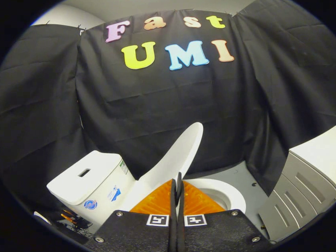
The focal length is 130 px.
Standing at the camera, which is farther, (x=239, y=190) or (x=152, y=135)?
(x=152, y=135)

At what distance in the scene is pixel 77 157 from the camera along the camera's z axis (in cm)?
86.5

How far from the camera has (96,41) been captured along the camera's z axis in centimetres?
95.7

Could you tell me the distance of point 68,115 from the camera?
86.9 centimetres

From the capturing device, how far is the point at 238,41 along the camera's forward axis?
89.9 centimetres

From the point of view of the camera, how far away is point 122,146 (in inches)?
44.02

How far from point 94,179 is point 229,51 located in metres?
1.43

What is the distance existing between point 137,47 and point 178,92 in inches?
26.31

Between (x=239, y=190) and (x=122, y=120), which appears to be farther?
(x=122, y=120)

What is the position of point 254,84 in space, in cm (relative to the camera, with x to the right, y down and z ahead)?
(77.1, -43.4, 93.9)

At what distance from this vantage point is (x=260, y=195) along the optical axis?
1.845 ft

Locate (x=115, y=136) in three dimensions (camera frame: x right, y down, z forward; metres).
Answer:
(-0.475, 0.111, 1.100)

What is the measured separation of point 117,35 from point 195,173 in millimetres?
1820

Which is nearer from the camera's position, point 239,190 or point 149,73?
point 239,190

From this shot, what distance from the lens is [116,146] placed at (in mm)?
1115

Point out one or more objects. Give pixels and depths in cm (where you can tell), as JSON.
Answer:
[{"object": "toilet lid", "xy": [176, 158]}, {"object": "tank", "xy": [93, 180], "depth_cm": 33.3}, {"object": "grey cabinet", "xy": [304, 192]}, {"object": "white ceramic bowl", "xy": [224, 194]}, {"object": "floor", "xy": [236, 174], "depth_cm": 89.8}]

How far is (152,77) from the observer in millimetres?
1057

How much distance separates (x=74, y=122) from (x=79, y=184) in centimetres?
84.5
